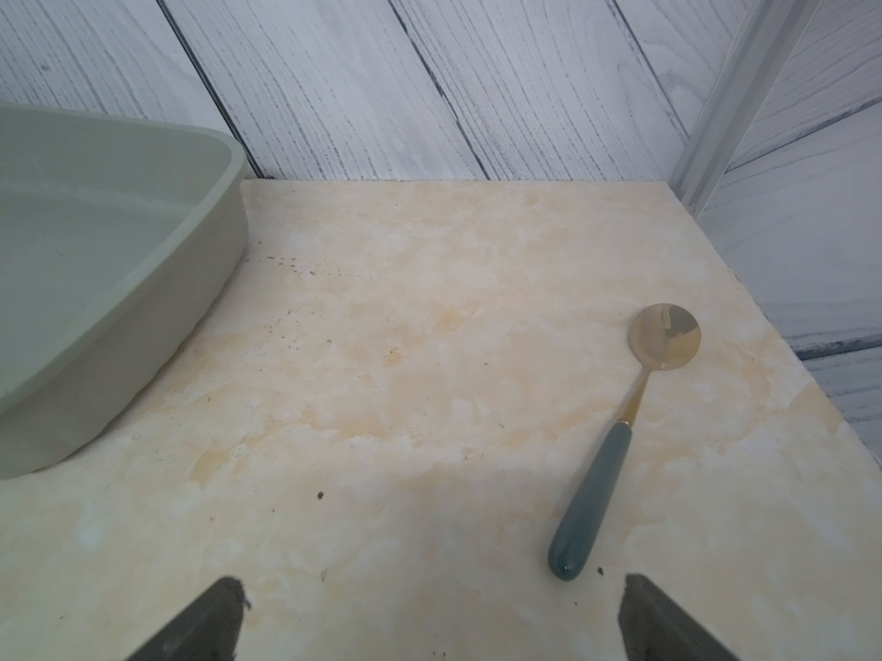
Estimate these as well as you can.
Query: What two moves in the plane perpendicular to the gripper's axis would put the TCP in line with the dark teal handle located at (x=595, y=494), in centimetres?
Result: right by 7.5 centimetres and down by 4.4 centimetres
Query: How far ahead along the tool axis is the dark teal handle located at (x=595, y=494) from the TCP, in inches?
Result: about 2.9 inches
